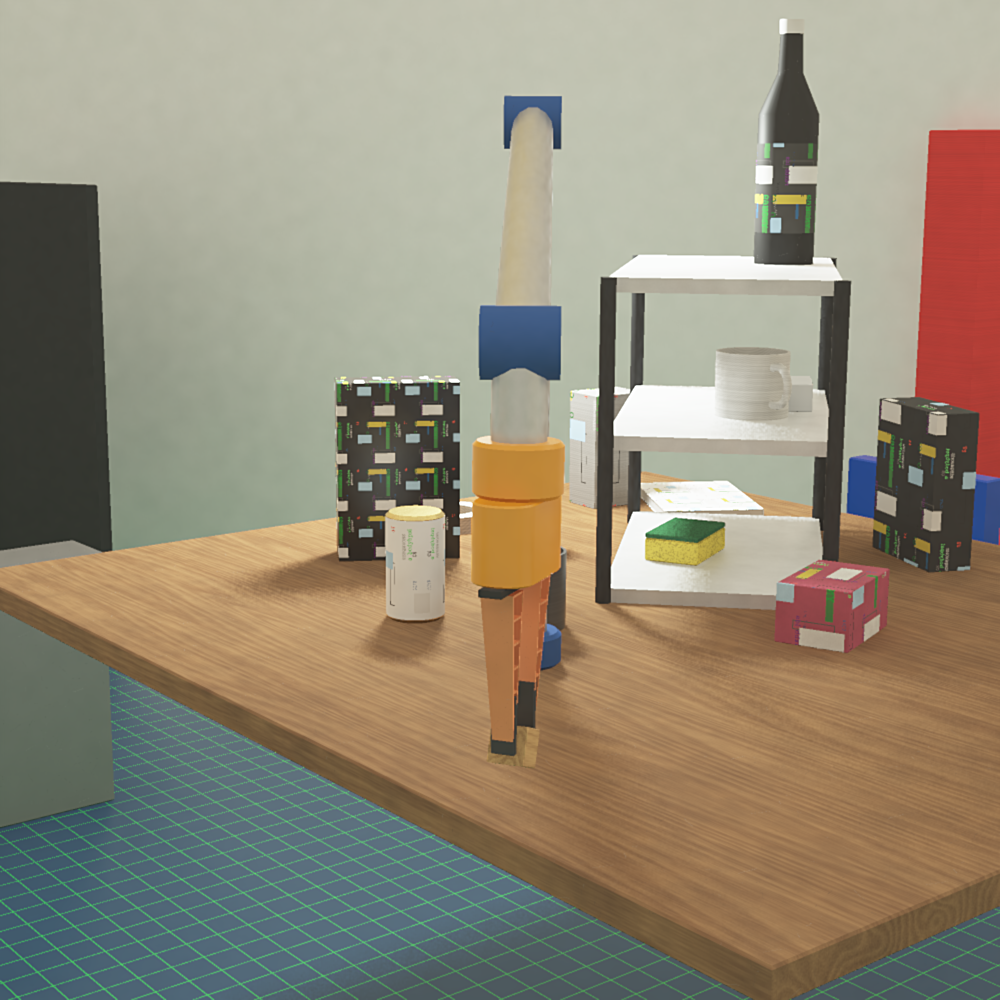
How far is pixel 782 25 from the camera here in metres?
2.101

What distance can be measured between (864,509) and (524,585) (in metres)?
3.214

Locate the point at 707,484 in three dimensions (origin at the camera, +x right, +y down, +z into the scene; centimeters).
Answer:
(32.0, -2.4, 261.5)

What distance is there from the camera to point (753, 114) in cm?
511.8

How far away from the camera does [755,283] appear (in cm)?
188.1

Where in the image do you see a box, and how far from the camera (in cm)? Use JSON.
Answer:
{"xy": [925, 483], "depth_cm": 212.5}

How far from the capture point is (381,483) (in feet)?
7.082

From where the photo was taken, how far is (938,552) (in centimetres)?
212.7

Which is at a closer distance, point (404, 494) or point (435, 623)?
point (435, 623)

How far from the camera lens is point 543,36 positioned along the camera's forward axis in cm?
510.8

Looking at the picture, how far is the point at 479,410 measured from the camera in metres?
5.344

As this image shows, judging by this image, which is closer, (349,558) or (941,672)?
(941,672)

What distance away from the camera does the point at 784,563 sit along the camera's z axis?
2100 mm

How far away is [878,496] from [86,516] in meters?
2.800

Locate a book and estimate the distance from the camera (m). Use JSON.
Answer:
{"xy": [698, 498], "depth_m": 2.506}

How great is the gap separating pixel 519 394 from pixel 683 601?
0.821m

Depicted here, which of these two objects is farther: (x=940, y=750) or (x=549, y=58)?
(x=549, y=58)

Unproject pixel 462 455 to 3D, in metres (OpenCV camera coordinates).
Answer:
(-0.119, -0.141, 5.375)

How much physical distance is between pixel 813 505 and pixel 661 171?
2.981 meters
